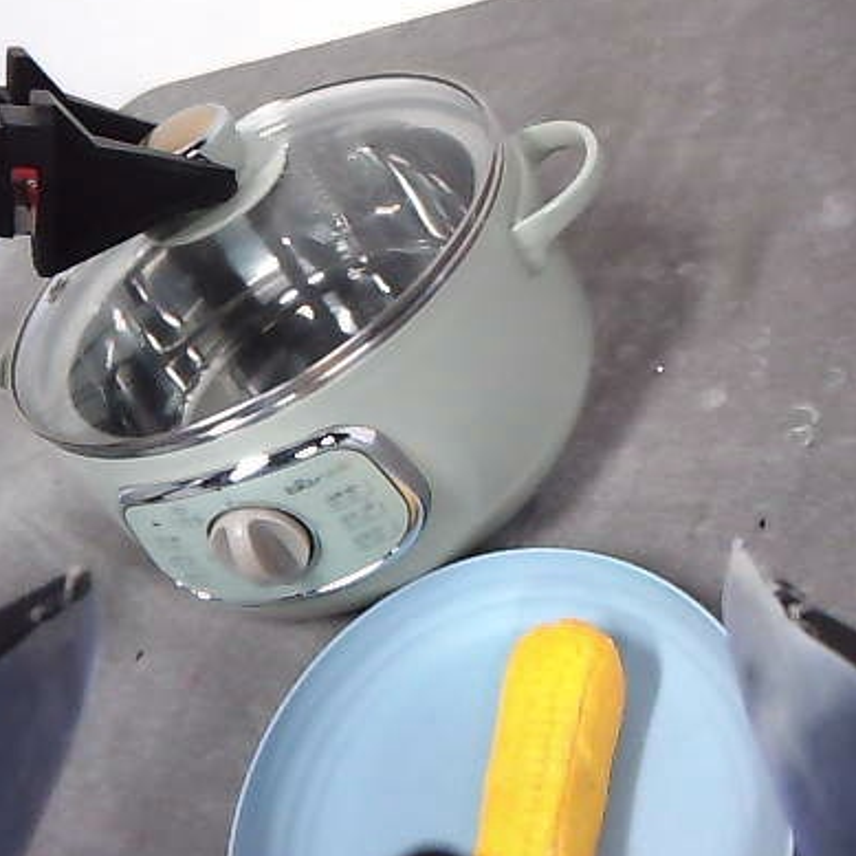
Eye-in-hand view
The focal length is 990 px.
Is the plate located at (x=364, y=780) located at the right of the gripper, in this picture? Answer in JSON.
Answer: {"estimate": false}
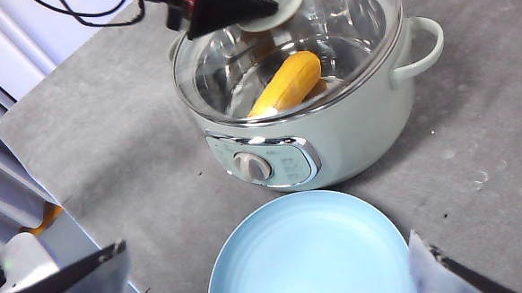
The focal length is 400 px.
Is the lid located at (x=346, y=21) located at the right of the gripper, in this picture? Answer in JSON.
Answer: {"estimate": true}
